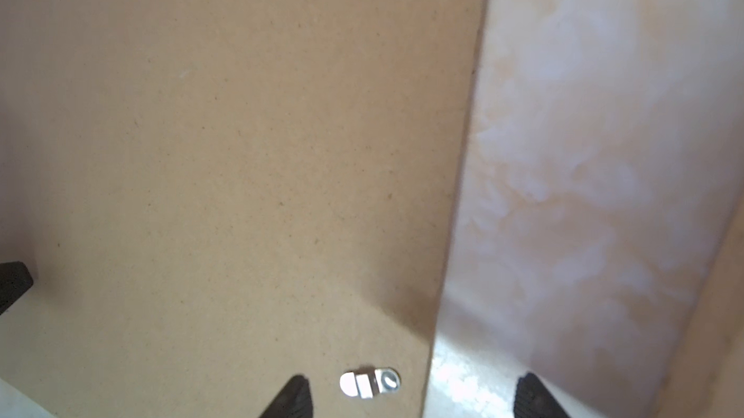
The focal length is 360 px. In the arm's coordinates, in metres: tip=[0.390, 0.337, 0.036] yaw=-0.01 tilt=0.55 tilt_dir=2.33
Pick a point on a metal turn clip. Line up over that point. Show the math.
Metal turn clip: at (369, 382)
Spot straight below the gripper: (432, 353)
Error right in the image ~ -0.024 m
Error up in the image ~ -0.015 m
Image right, in the arm's axes = (cos(yaw), sin(yaw)) = (cos(-0.01), sin(-0.01)) = (1.000, -0.010)
Image up, in the arm's axes = (-sin(yaw), cos(yaw)) = (0.010, 1.000)
Move = error right * image right + error up * image up = -0.024 * (1.000, -0.010) + (-0.015) * (0.010, 1.000) = (-0.024, -0.015) m
Target = tip + move = (0.390, 0.337) + (-0.024, -0.015) = (0.366, 0.322) m
Distance to move = sqrt((-0.024)**2 + (-0.015)**2) = 0.028 m
Lined up to begin with (within 0.02 m)? 0.028 >= 0.02, so no
